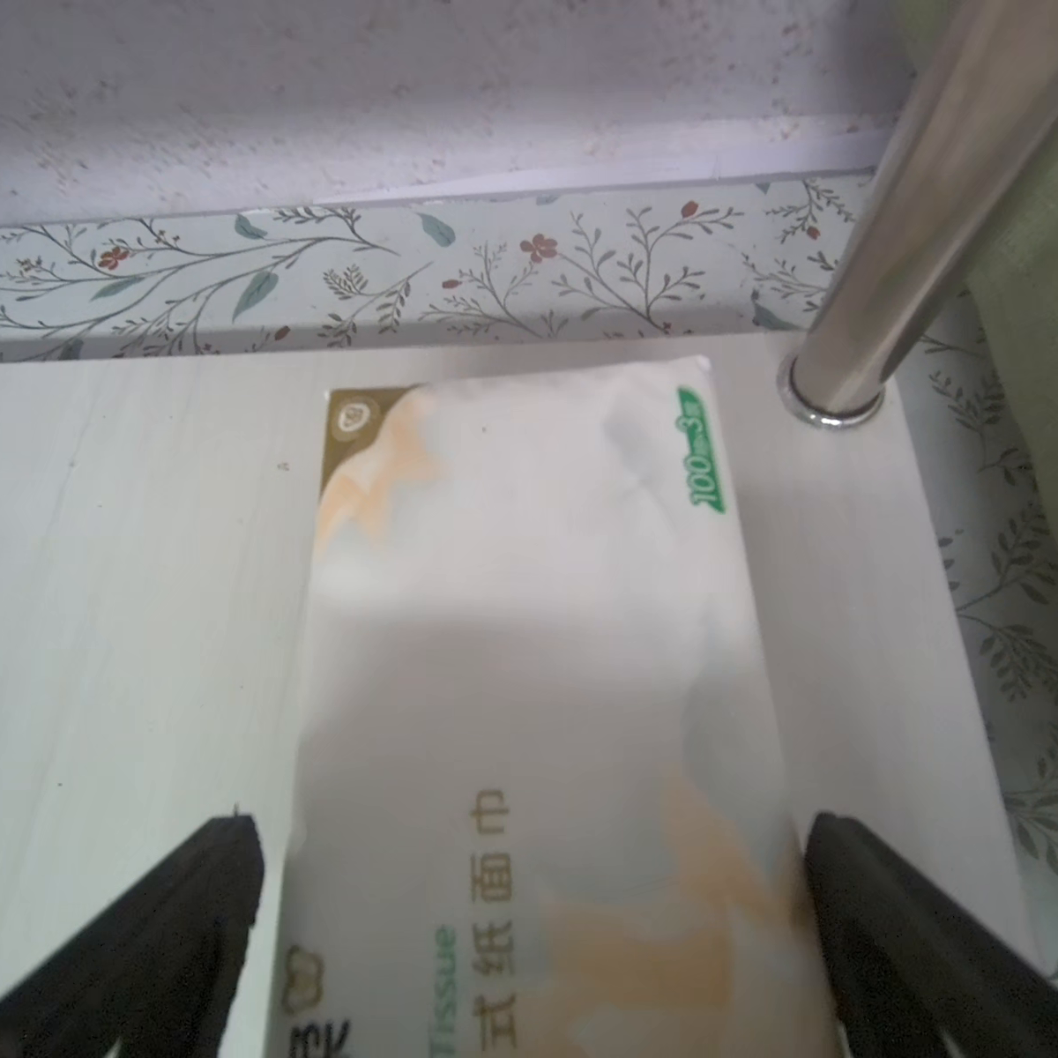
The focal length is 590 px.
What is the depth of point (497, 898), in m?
0.09
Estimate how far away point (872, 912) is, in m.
0.08
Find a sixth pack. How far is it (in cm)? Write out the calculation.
Pixel: (536, 597)
Opposite edges: (301, 707), (774, 707)
Span in pixels = 774 - 301 = 473 px
Physical span ≈ 8.2 cm
Distance = focal length · physical span / span in pixels = 590 · 8.2 / 473 = 10.2 cm
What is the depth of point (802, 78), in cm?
30.8
